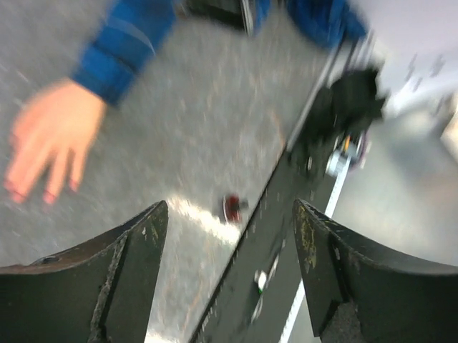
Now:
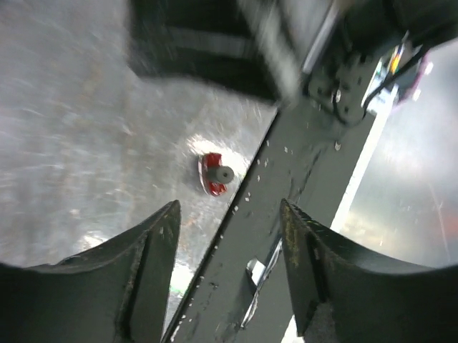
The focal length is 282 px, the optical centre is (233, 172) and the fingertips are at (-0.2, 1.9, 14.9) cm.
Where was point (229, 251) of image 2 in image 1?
[242, 265]
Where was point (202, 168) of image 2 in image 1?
[225, 205]
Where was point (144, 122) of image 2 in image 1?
[190, 177]
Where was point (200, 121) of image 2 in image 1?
[224, 178]
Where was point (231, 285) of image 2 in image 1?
[243, 290]
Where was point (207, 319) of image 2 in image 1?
[227, 315]
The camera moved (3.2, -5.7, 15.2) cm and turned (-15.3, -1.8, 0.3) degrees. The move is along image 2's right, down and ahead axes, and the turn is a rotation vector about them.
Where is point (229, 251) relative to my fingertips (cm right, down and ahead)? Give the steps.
Match in image 1: (242, 265)
Lens distortion: small
Without the rotation = (242, 265) rotated by (15.3, 1.8, -0.3) degrees = (251, 187)
Shift in y = 187 − 251 = -64 px
Pixels from centre = 187 − 172 = 15 px
Depth = (focal length × move down − pixels from centre × move ahead) / shift = (282 × (-5.7) − 15 × 15.2) / (-64) = (-1607.4 − 228) / (-64) = -1835.4 / (-64) = 28.7 cm
Right of the camera = (x − centre x) × depth / focal length = (229 − 233) × 28.7 / 282 = -0.4 cm
Down from the camera = (y − centre y) × depth / focal length = (251 − 172) × 28.7 / 282 = 8.0 cm
From the fingertips = (right, down, depth) − fingertips = (-0.4, 8.0, 28.7) − (-0.2, 1.9, 14.9) = (-0.2, 6.1, 13.8) cm
Would the fingertips close on that exact spot? no
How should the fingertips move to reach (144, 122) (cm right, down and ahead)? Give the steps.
Match in image 1: (190, 177)
Lens distortion: small
Without the rotation = (190, 177) rotated by (15.3, 1.8, -0.3) degrees = (198, 101)
Shift in x = 198 − 144 = 54 px
Pixels from centre = 198 − 233 = -35 px
Depth = (focal length × move right − pixels from centre × move ahead) / shift = (282 × 3.2 − (-35) × 15.2) / 54 = (902.4 − (-532)) / 54 = 1434.4 / 54 = 26.6 cm
Right of the camera = (x − centre x) × depth / focal length = (144 − 233) × 26.6 / 282 = -8.4 cm
Down from the camera = (y − centre y) × depth / focal length = (122 − 172) × 26.6 / 282 = -4.7 cm
From the fingertips = (right, down, depth) − fingertips = (-8.4, -4.7, 26.6) − (-0.2, 1.9, 14.9) = (-8.2, -6.6, 11.7) cm
Would the fingertips close on that exact spot? no
